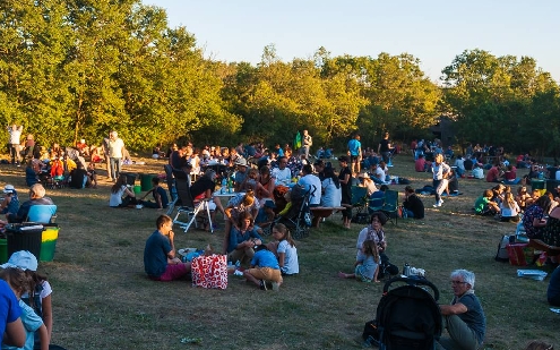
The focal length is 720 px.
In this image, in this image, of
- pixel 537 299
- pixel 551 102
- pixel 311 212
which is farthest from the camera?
pixel 551 102

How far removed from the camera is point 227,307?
8.46 m

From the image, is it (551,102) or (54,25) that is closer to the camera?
(54,25)

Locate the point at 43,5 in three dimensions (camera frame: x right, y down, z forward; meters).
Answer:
(-9.42, -6.77, 27.79)

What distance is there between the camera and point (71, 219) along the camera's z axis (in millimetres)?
14259

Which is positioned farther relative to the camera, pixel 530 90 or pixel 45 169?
pixel 530 90

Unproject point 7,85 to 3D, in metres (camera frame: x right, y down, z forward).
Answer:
(-10.26, -3.36, 26.22)

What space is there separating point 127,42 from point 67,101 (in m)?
3.94

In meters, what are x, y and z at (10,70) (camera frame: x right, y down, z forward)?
(-10.10, -3.91, 26.14)

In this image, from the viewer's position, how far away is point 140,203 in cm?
1644

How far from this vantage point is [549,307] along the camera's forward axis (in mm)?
9675

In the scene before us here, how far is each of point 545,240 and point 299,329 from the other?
19.2 ft

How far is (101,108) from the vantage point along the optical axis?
28224 millimetres

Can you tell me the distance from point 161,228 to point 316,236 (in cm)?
519

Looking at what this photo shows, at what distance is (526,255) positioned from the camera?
41.3ft

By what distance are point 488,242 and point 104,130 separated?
60.2ft

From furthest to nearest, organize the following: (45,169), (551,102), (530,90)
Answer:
(530,90)
(551,102)
(45,169)

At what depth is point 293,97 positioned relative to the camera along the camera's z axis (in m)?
41.4

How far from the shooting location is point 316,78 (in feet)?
144

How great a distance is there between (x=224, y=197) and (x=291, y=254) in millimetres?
5798

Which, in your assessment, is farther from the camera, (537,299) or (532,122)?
(532,122)

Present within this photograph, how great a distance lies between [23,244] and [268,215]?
546 centimetres

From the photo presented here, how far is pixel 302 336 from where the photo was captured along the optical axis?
24.7 ft
